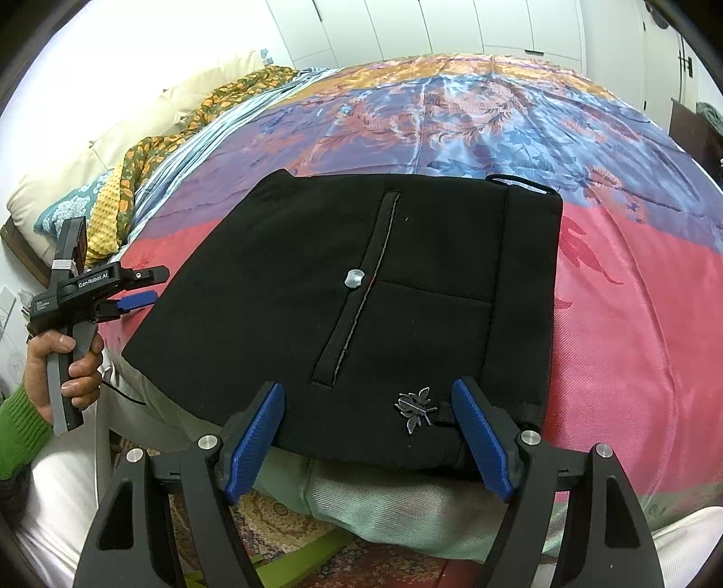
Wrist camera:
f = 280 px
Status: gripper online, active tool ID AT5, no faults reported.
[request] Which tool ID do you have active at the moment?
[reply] The active tool ID is AT5.
[request] depth of the patterned rug at <289, 534>
Report lengths in mm. Just the number.
[reply] 484
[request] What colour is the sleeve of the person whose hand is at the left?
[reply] The sleeve is green.
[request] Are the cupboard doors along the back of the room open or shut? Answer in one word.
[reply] Shut
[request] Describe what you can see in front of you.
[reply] A black fabric item with a zip and a leaf-shaped ornament lies on a bed with a colourful cover, while a person's hand holds another gripper at the left.
